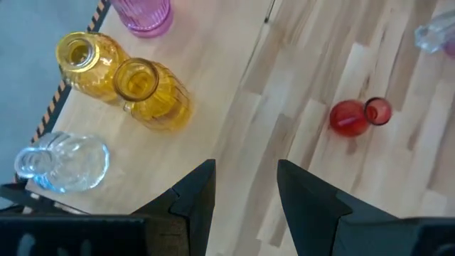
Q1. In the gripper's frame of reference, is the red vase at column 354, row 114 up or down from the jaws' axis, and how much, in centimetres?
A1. 4.9 cm down

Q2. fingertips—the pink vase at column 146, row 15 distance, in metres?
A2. 0.238 m

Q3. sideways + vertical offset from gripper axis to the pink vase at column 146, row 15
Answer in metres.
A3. 0.106 m left / 0.090 m up

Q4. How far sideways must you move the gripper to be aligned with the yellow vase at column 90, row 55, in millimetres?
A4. 130 mm left

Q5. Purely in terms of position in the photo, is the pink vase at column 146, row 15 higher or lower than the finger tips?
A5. higher

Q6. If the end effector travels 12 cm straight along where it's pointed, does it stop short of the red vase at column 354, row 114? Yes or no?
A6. yes

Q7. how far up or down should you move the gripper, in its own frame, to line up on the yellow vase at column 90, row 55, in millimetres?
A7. 48 mm up

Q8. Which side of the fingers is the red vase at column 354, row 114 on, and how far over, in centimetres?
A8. 19.6 cm right

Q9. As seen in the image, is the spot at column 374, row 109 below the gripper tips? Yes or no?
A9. no

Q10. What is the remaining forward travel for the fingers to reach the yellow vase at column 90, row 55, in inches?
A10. 4.4 in

